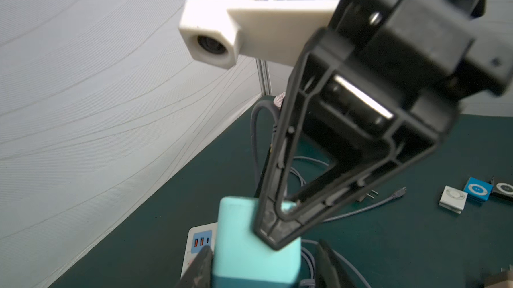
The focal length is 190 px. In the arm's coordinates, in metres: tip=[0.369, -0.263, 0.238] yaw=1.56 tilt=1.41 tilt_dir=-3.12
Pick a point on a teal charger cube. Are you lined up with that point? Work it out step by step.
Teal charger cube: at (254, 272)
Spot straight below the gripper: (256, 257)
Gap right in the picture ≈ 0.000 m
Gap up in the picture ≈ -0.009 m
Picture right, in the arm's axes = (cos(yaw), sin(yaw)) = (cos(1.56), sin(1.56)) = (0.011, 1.000)
Picture up, in the arm's axes = (-sin(yaw), cos(yaw)) = (-1.000, 0.011)
Move = gap right * picture right + gap up * picture up = 0.000 * (0.011, 1.000) + (-0.009) * (-1.000, 0.011) = (0.009, 0.000) m
New position = tip + move = (0.369, -0.263) + (0.009, 0.000) = (0.378, -0.263) m
Length of the move = sqrt(0.009^2 + 0.000^2) = 0.009 m
Lined up (within 0.02 m)? 0.009 < 0.02, so yes
